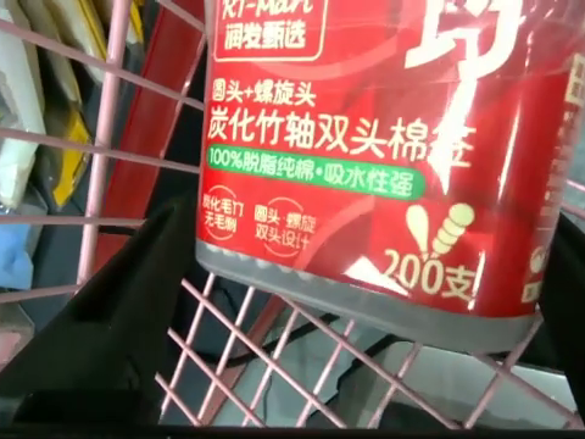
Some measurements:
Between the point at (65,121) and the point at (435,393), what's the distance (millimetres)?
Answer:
549 mm.
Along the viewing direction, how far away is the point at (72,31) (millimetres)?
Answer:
328 mm.
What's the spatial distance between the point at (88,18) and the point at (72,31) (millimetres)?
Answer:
16 mm.
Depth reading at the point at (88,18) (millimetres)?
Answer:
325 mm.
